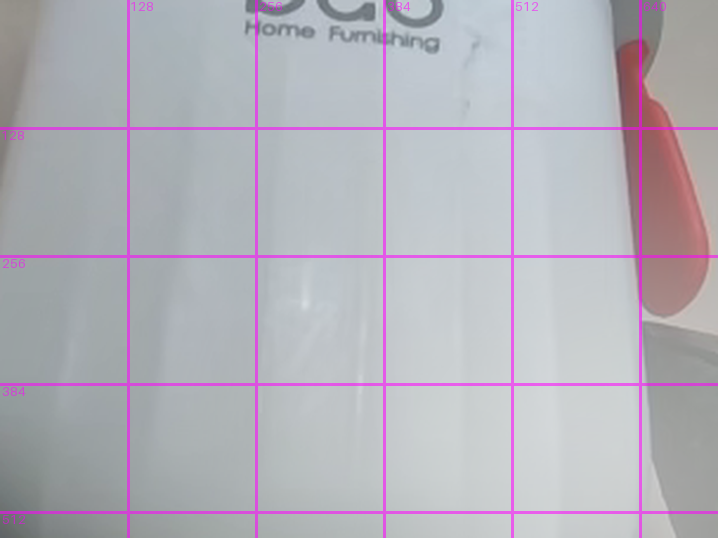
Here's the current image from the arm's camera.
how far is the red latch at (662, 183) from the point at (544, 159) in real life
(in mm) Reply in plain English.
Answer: I'd say 23mm.
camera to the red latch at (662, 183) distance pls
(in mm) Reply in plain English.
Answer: It's about 102mm away.
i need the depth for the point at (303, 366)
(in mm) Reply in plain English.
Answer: The point at (303, 366) sits about 72mm away.
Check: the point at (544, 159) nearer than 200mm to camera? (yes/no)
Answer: Yes.
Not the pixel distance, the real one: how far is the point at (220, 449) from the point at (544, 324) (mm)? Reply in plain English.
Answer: Somewhere around 28mm.
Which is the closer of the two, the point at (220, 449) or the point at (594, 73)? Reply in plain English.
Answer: Closer: the point at (220, 449)
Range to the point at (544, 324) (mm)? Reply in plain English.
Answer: About 77mm.
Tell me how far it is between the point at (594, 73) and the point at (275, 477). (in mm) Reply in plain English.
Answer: I'd say 52mm.
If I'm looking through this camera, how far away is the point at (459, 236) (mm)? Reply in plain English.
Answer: 79mm or so.
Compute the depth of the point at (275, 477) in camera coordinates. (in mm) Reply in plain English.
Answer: 68mm or so.
